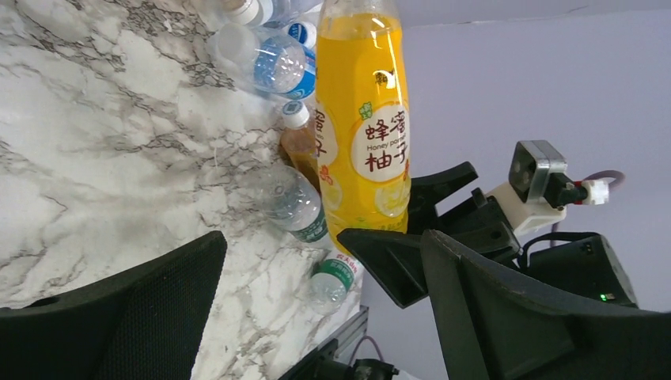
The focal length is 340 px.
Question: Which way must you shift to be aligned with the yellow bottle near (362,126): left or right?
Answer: Should be right.

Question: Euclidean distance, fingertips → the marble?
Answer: About 19.3 centimetres from the marble.

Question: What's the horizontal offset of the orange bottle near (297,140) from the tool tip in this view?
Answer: 4.2 centimetres to the left.

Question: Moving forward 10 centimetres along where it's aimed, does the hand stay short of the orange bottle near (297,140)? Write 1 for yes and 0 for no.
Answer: 1

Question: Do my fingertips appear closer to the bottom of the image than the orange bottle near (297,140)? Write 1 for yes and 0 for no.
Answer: 1.

